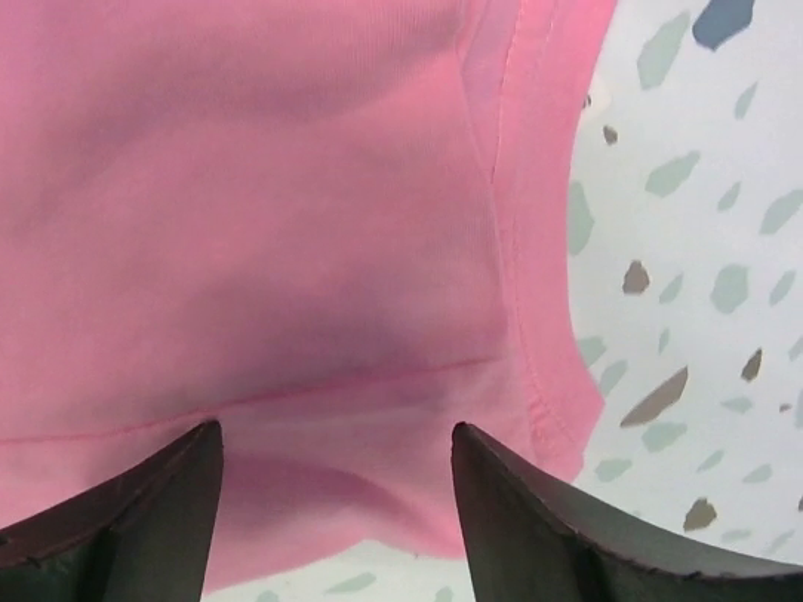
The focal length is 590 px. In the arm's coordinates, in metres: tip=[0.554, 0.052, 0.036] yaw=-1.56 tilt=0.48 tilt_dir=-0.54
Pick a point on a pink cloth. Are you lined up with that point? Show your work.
Pink cloth: at (145, 218)
Going straight down, the gripper lands at: (321, 405)
Offset right in the picture ≈ -0.038 m
Offset up in the picture ≈ 0.054 m
Picture right, in the arm's axes = (cos(yaw), sin(yaw)) = (cos(-1.56), sin(-1.56)) = (0.011, -1.000)
Picture up, in the arm's axes = (-sin(yaw), cos(yaw)) = (1.000, 0.011)
Move = offset right × picture right + offset up × picture up = -0.038 × (0.011, -1.000) + 0.054 × (1.000, 0.011) = (0.054, 0.039) m
Target = tip + move = (0.554, 0.052) + (0.054, 0.039) = (0.608, 0.091) m
Distance to move = √(0.054² + 0.039²) = 0.067 m
Lined up (within 0.02 m)? 0.067 ≥ 0.02, so no
